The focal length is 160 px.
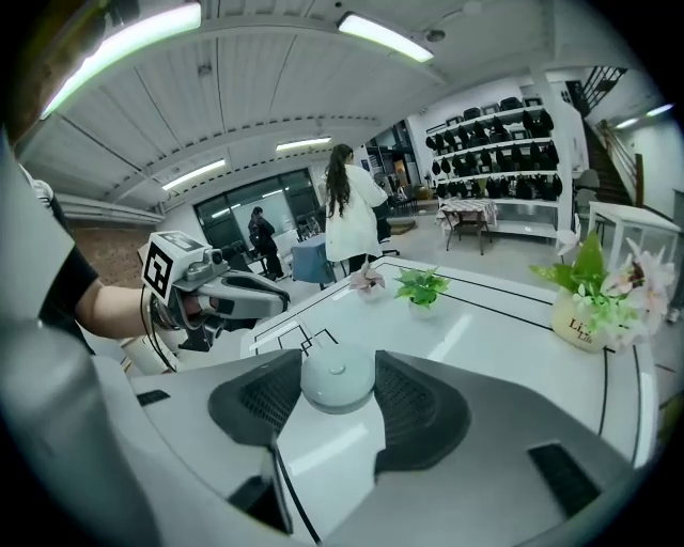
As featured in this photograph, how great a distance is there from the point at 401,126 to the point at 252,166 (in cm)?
556.7

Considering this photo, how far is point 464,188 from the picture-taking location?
208.5cm

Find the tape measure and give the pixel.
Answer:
(339, 376)

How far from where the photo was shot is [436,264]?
6.601ft

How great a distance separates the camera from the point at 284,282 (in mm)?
3272

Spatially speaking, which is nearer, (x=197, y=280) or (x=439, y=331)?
(x=197, y=280)

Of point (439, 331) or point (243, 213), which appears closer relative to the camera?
point (439, 331)

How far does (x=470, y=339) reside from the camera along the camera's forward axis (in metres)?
0.217

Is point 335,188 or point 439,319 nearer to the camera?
point 439,319

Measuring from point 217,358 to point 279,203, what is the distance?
4.335m

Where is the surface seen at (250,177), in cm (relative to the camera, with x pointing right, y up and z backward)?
(-250.7, 261.3, -381.2)

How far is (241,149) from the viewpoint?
2512mm

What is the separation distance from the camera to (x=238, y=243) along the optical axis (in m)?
4.045

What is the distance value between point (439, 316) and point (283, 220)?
15.320 ft

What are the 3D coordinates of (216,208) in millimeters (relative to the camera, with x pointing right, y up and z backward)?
(-3406, 1714, -3641)

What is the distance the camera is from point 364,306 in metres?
0.406

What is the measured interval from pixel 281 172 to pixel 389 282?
5112 millimetres

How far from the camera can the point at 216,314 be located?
16.2 cm
